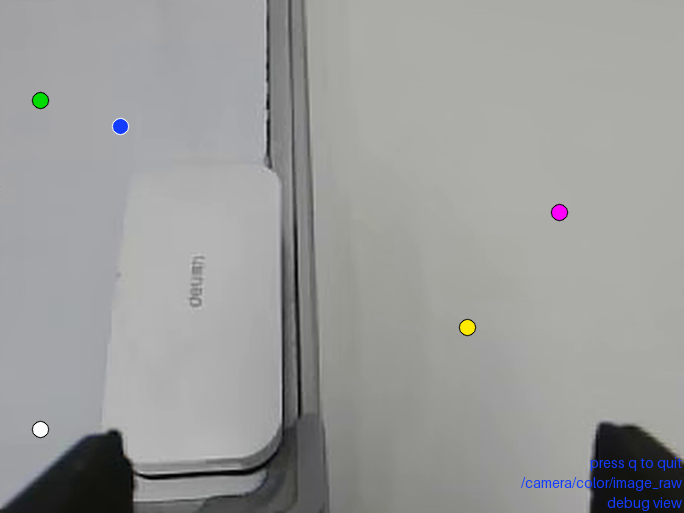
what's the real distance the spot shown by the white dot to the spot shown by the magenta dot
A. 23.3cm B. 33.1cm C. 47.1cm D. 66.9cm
A
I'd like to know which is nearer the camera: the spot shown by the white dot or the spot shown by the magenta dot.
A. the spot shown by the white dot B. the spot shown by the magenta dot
A
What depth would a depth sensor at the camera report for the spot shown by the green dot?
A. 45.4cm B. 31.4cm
A
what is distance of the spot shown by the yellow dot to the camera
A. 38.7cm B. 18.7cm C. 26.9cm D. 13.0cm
A
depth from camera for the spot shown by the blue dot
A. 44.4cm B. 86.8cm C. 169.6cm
A
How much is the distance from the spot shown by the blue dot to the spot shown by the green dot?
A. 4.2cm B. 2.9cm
A
